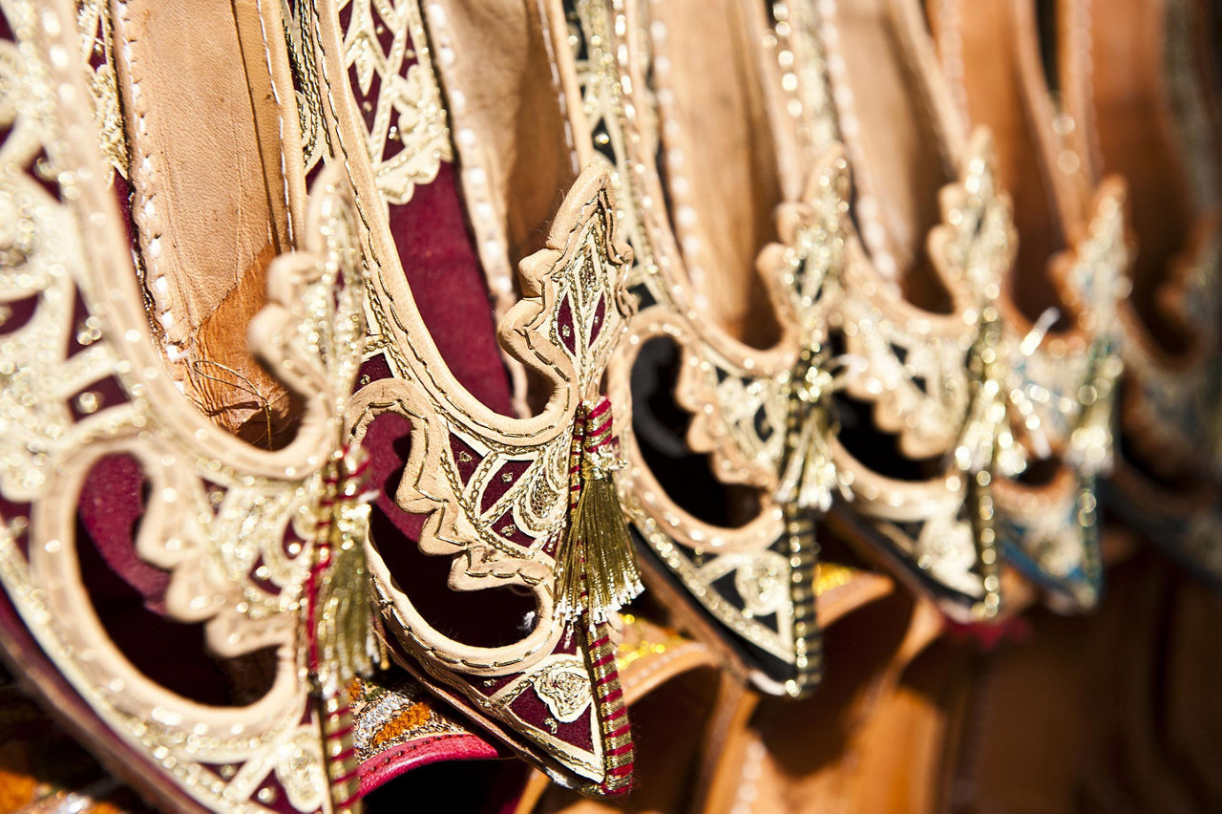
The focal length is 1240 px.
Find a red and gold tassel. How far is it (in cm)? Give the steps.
Position in the image: (596, 525)
Opposite edges: (593, 626), (600, 396)
Size in the image = √((600 − 593)² + (626 − 396)²) = 230 px
Actual size ≈ 4.3 cm
Depth = focal length × actual size ÷ size in the image = 1240 × 4.3 ÷ 230 = 23.2 cm
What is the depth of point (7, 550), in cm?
17.6
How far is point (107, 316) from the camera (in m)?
0.180
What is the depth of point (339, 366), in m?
0.202
